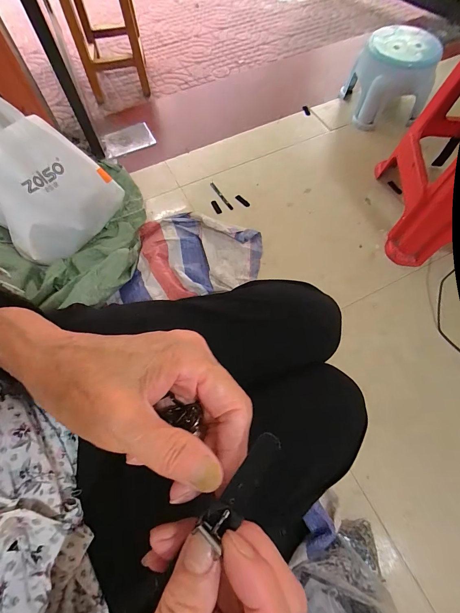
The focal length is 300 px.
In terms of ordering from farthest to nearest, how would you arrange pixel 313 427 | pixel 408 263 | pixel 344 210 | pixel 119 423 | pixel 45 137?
pixel 344 210
pixel 408 263
pixel 45 137
pixel 313 427
pixel 119 423

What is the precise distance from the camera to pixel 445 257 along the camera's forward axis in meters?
0.829

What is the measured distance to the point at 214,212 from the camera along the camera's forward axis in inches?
37.00

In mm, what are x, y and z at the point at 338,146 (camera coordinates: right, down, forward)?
(385, -566, 1052)

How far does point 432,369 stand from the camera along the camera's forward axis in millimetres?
686

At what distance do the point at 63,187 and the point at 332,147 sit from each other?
0.876m

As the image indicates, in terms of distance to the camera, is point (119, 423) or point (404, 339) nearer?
point (119, 423)

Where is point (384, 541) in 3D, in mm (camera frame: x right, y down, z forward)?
(297, 450, 568)

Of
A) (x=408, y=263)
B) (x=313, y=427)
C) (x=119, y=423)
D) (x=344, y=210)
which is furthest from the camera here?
(x=344, y=210)

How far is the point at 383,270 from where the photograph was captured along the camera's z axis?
0.824 m

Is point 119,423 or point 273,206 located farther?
point 273,206

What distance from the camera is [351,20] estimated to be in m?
1.537

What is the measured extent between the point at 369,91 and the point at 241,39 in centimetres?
76.4

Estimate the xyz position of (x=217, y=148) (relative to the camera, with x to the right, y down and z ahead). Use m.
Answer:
(-0.044, -0.541, 1.018)

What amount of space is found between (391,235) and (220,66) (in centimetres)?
111.1

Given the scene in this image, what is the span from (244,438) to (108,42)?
1564 mm

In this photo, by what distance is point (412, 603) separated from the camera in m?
0.539

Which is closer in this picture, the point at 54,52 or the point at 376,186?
the point at 54,52

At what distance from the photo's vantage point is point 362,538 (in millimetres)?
547

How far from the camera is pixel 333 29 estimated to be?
1522mm

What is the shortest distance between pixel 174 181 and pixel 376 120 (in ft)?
2.463

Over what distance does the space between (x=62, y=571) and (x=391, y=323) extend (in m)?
0.771

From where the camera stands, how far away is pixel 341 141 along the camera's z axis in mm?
1063
